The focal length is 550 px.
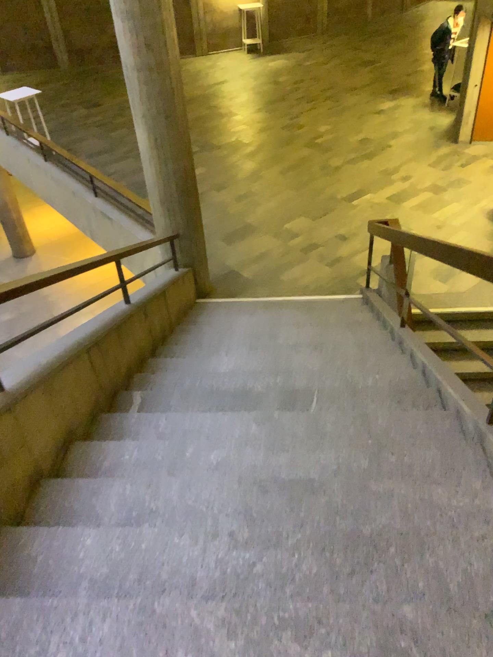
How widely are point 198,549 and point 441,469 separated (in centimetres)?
114

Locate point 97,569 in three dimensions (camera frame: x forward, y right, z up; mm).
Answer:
(1795, -486, -817)

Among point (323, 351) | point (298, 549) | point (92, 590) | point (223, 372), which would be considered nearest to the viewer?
point (92, 590)

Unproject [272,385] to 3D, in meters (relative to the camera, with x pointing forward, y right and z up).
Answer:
(3.50, 0.17, -0.41)

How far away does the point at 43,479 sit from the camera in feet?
7.84

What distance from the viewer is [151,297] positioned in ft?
14.5

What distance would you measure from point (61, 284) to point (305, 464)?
1618 mm

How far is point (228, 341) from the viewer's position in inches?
179

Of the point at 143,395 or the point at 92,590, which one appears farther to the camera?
the point at 143,395

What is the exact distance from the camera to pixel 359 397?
319cm

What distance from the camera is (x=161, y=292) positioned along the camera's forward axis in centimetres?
471

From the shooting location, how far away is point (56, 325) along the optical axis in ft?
9.70

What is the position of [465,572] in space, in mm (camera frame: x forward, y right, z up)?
(1747, 702, -804)

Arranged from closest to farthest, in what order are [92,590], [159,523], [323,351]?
[92,590], [159,523], [323,351]

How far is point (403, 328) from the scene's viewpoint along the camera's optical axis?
4.30m

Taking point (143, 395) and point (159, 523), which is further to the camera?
point (143, 395)

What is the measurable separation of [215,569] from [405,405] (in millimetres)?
1644

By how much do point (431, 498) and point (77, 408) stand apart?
1.74 m

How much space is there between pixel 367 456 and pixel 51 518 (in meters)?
1.37

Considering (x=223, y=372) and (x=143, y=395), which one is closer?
(x=143, y=395)

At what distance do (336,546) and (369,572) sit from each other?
161 mm

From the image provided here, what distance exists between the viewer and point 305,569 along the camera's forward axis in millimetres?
1751

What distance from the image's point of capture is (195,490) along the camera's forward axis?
227 centimetres
